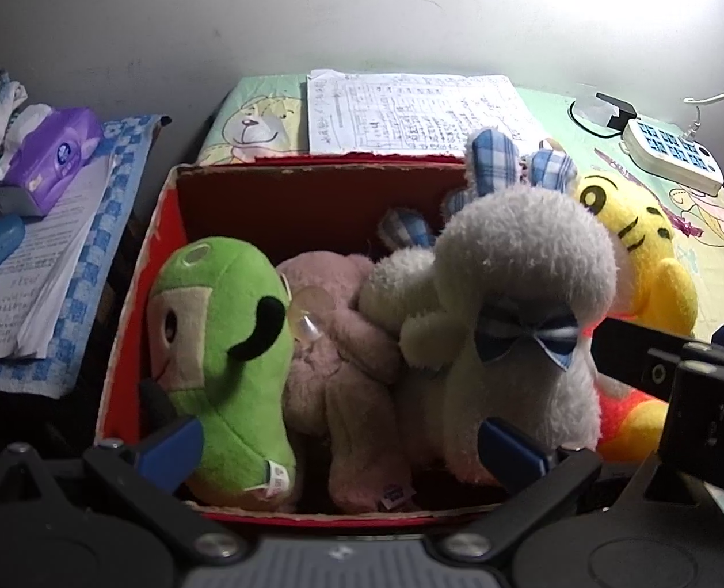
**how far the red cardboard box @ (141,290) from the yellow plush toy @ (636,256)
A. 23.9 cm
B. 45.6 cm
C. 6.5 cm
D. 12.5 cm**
A

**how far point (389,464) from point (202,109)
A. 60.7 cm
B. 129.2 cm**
A

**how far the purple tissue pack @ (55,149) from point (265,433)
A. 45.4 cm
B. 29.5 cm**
A

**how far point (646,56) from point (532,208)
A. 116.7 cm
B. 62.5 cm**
B

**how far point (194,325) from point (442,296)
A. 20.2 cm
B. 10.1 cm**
B

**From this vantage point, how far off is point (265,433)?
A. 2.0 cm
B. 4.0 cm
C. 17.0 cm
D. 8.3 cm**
C

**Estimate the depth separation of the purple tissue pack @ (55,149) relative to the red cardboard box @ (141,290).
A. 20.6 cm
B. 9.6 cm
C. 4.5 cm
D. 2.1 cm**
A

